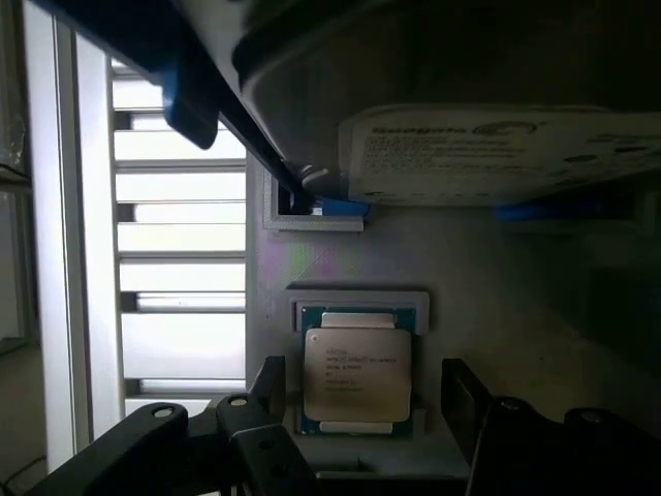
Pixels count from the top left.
What would you say the width of the small square silvery-grey cpu is? Report lengths in m. A rough figure will do. Use a full sentence.
Answer: A gripper closing on the small square silvery-grey cpu needs an opening of about 0.04 metres.
